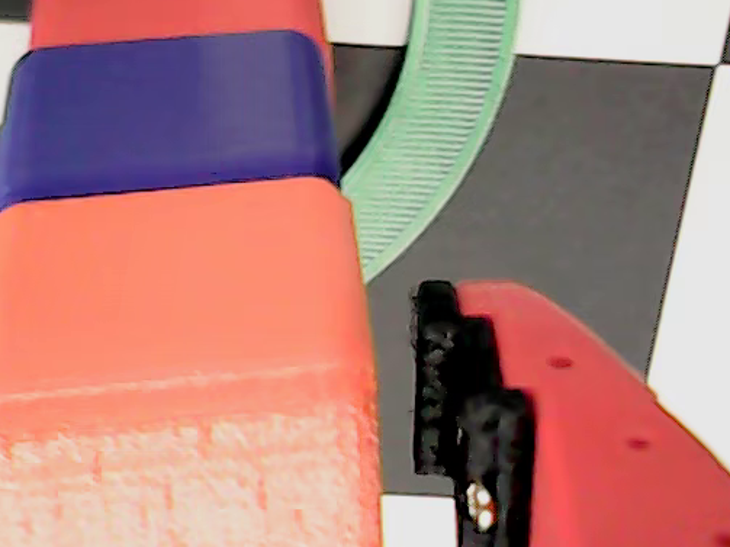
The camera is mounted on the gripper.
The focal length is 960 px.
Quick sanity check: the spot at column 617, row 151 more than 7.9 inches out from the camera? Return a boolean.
False
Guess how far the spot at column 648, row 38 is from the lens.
About 5.5 inches
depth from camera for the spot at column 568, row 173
About 5.8 inches
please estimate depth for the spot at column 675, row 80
About 5.6 inches
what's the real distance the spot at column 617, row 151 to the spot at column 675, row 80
About 0.5 inches
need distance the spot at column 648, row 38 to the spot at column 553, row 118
About 0.7 inches
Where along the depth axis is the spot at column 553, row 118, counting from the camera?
About 5.7 inches
